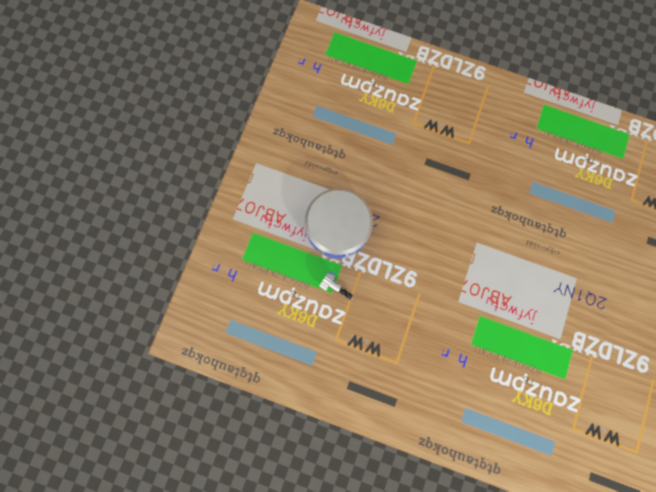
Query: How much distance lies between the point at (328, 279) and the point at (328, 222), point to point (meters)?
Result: Approximately 0.070 m
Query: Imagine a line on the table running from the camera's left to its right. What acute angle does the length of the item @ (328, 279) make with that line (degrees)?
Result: Approximately 34°
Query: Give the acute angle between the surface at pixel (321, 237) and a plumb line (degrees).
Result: Approximately 88°
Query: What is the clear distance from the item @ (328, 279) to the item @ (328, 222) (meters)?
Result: Approximately 0.019 m
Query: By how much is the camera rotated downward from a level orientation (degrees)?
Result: Approximately 79°
